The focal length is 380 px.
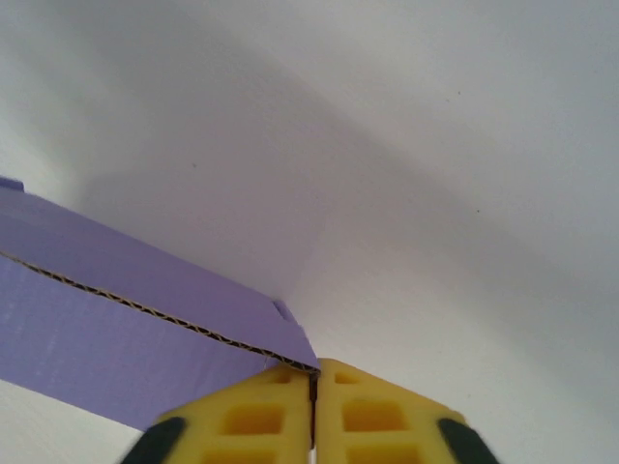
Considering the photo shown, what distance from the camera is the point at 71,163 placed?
0.737 ft

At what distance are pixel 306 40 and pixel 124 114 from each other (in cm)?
11.8

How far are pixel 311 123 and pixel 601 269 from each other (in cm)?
17.7

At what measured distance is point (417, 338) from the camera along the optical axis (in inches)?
8.06

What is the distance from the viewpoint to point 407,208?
0.691ft

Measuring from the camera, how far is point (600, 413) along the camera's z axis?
0.195m

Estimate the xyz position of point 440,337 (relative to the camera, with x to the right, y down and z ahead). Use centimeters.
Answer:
(7.0, 5.8, 20.4)

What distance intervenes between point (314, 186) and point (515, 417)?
164 mm

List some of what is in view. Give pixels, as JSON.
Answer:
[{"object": "card", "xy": [116, 330]}]

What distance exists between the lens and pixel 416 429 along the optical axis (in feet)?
0.200

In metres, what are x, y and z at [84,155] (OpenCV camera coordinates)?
(-0.136, -0.046, 0.225)

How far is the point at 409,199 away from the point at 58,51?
0.232 metres

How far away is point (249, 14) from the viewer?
226mm

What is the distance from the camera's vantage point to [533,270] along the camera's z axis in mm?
204

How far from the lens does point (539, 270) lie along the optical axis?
0.204 metres
